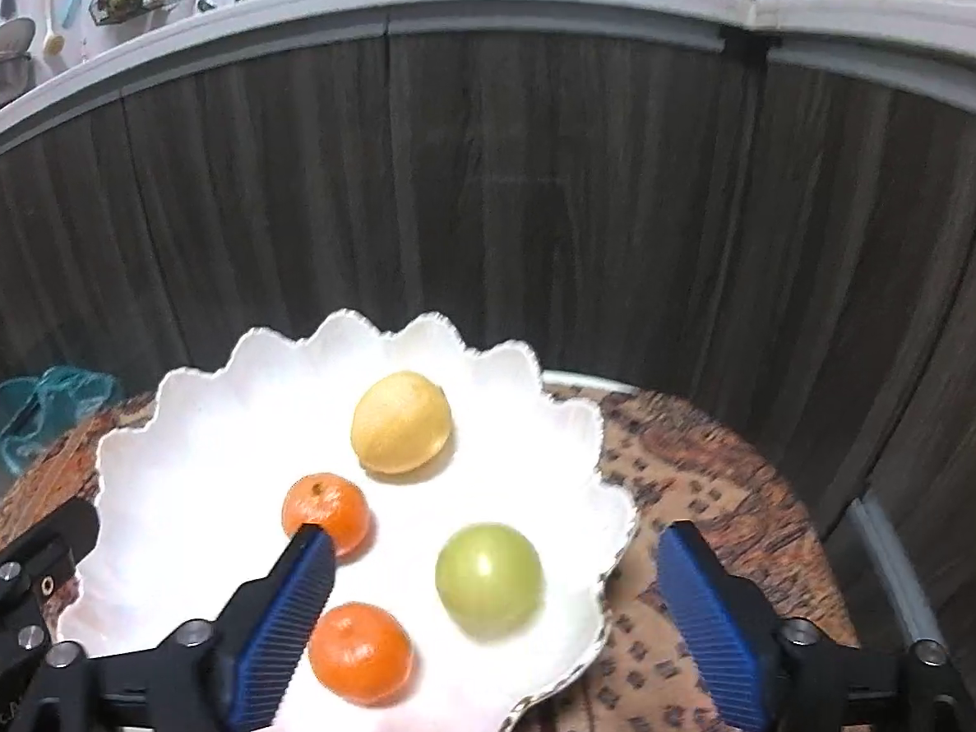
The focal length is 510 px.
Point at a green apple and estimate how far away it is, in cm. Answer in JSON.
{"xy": [489, 581], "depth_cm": 19.6}
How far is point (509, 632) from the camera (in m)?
0.207
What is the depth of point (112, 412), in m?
0.344
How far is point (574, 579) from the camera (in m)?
0.205
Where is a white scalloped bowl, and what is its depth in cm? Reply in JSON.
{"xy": [175, 467], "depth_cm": 26.0}
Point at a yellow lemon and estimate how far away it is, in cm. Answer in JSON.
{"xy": [400, 423], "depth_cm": 26.9}
